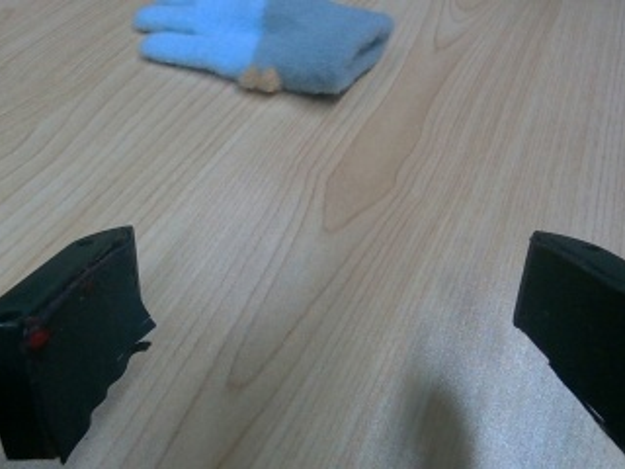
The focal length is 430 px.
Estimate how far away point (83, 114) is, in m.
0.181
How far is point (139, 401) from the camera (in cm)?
11.0
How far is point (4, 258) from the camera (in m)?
0.137
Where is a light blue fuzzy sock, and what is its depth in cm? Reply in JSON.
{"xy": [299, 45], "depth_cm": 18.5}
